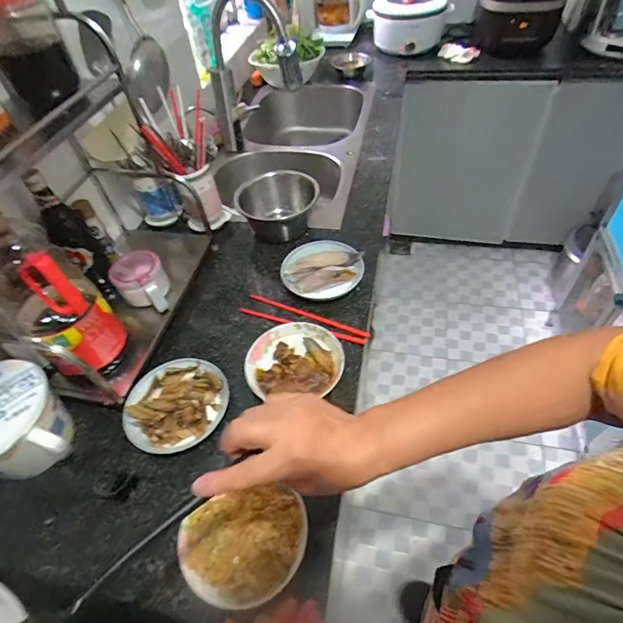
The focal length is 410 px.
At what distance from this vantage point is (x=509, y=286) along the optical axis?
6.120 feet

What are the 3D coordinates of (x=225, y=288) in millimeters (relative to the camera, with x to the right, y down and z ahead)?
(-171, -46, 804)

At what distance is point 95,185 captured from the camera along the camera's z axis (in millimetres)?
833

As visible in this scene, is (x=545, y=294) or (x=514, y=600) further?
(x=545, y=294)

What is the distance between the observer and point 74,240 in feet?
2.255

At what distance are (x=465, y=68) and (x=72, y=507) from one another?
1678 mm

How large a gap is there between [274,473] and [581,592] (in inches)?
7.87

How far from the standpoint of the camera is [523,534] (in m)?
0.281

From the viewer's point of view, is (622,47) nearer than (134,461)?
No

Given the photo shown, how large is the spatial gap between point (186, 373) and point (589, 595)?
0.557 meters

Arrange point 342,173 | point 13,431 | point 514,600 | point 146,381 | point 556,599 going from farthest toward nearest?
point 342,173 > point 146,381 > point 13,431 > point 514,600 > point 556,599

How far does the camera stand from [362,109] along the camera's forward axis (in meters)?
1.302

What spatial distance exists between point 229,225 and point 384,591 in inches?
42.86

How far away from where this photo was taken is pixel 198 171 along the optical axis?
2.586 ft

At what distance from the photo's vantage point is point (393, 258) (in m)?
1.980

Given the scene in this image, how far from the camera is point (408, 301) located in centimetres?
178.6

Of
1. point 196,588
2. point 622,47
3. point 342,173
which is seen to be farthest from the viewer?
point 622,47

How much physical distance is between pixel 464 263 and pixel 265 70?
1222 millimetres

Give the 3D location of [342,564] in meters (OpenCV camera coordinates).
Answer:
(0.092, 0.744, 1.192)

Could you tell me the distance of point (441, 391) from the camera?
372mm

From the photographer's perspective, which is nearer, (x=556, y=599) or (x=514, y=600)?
(x=556, y=599)

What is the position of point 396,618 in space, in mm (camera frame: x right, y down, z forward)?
(232, 838, 1108)

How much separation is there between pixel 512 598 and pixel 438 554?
1107mm
